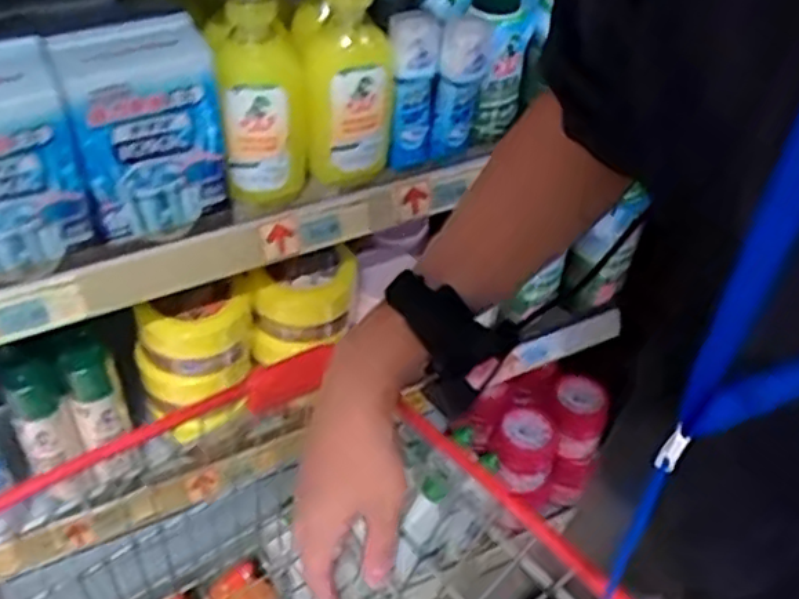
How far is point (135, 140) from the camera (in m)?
0.60
